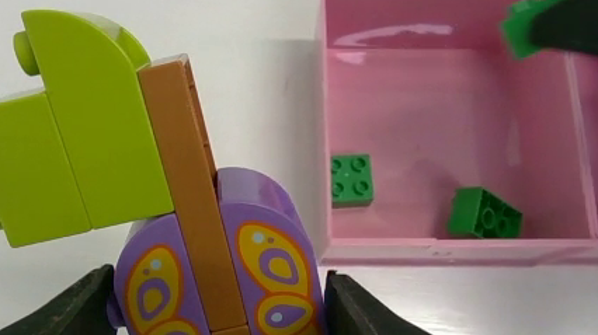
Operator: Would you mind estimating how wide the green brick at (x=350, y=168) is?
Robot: 1.0in
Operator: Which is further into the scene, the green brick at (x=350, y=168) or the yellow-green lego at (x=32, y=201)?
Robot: the green brick
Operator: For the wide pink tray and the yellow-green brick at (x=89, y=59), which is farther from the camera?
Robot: the wide pink tray
